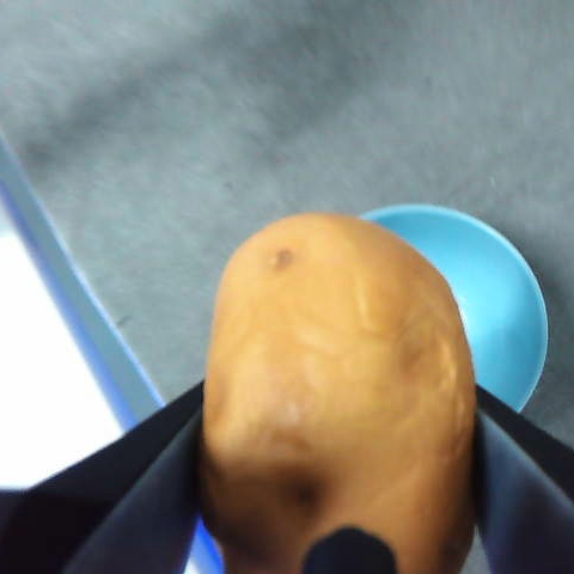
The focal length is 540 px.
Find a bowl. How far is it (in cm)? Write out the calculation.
Pixel: (506, 305)
Edge pixels: (421, 204), (540, 377)
Apparent span = sqrt((540 - 421)^2 + (377 - 204)^2) = 210 px
True span: about 9.6 cm
Depth = focal length * true span / apparent span = 540 * 9.6 / 210 = 24.7 cm
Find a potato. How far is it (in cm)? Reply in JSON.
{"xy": [341, 395], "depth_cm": 8.7}
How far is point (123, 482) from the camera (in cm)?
8.2
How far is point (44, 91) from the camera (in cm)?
41.5
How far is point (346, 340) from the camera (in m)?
0.09
